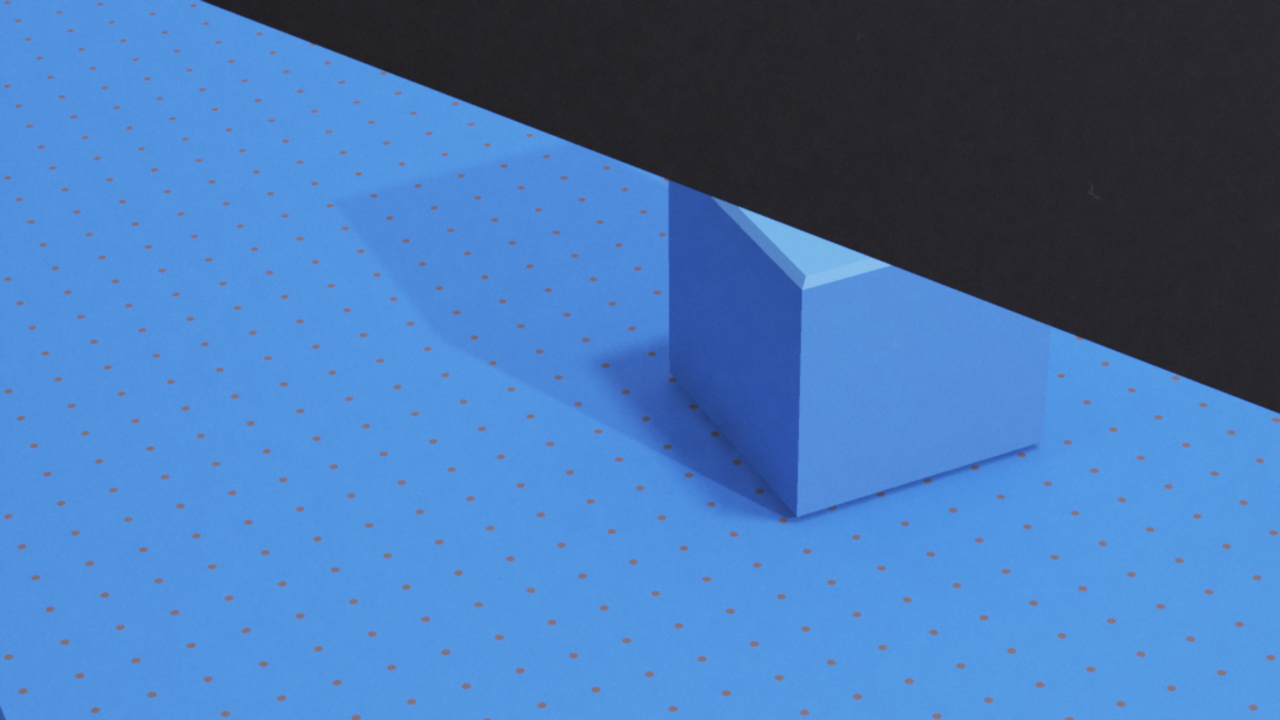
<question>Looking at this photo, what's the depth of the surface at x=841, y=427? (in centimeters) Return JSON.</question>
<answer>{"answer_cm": 52.0}</answer>
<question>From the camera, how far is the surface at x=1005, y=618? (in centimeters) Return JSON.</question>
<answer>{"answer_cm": 50.6}</answer>
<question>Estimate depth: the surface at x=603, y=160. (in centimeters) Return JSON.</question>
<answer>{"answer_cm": 62.7}</answer>
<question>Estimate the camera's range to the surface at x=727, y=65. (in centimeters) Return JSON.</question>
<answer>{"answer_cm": 32.2}</answer>
